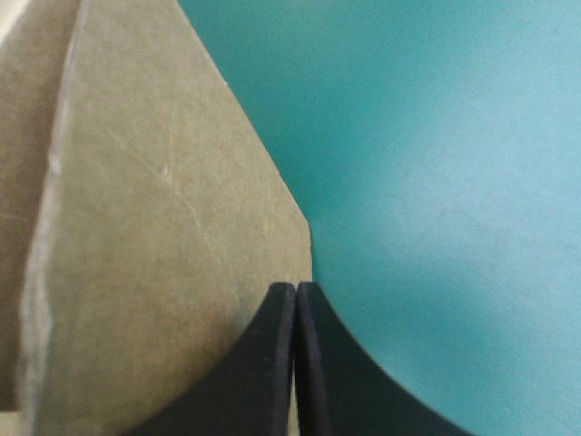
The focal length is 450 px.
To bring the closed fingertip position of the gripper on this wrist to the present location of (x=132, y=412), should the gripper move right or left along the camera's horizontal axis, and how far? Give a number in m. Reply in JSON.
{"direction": "left", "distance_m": 0.028}

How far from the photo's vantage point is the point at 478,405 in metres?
0.21

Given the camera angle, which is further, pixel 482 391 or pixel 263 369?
pixel 482 391

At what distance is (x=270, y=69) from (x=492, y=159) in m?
0.13

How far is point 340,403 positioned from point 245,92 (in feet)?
0.74

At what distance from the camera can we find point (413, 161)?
0.762ft

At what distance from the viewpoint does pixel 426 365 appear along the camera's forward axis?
21.6 cm

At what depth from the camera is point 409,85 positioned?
238 millimetres

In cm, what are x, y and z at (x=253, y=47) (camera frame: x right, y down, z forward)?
(-2.1, -9.0, 27.1)

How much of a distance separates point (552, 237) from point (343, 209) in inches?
3.84

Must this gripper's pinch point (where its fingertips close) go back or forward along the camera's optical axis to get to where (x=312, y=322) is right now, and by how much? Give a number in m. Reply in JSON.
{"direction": "back", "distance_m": 0.027}

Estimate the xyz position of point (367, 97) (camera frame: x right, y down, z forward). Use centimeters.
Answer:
(4.2, -5.4, 24.5)

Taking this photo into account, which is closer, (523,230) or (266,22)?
(523,230)

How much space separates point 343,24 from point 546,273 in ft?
0.54

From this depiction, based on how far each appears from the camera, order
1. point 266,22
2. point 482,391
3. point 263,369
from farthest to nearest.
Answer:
point 266,22, point 482,391, point 263,369

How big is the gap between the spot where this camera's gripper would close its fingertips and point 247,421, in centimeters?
6.1

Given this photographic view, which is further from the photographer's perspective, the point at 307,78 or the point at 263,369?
the point at 307,78

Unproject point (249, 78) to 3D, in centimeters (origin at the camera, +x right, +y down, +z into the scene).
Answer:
(-2.4, -7.1, 26.9)

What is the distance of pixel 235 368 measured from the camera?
3.07 inches

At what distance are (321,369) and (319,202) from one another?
169mm

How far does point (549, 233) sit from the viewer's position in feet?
0.68

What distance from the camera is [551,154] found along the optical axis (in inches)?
8.34

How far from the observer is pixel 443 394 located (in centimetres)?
21.1

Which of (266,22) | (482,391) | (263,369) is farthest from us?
(266,22)

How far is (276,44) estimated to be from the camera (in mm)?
266

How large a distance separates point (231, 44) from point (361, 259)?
15.2 cm

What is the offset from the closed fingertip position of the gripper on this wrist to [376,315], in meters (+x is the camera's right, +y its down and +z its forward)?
(0.042, 0.028, 0.104)
